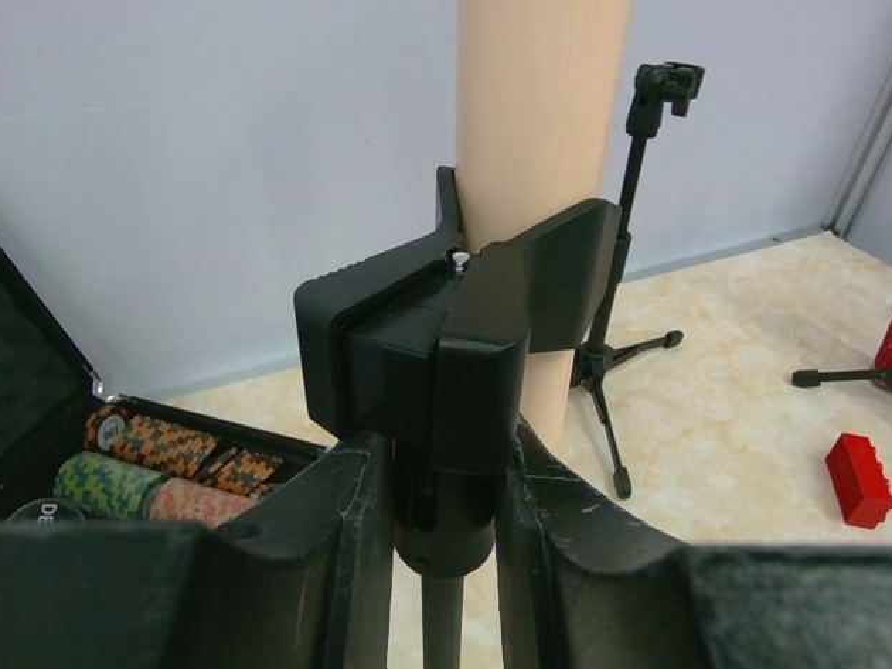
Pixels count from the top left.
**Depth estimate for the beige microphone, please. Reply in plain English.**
The camera is 4.3 inches from the beige microphone.

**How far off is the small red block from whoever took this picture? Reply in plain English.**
Estimated at 17.4 inches.

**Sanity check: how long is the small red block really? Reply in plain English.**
Approximately 2.6 inches.

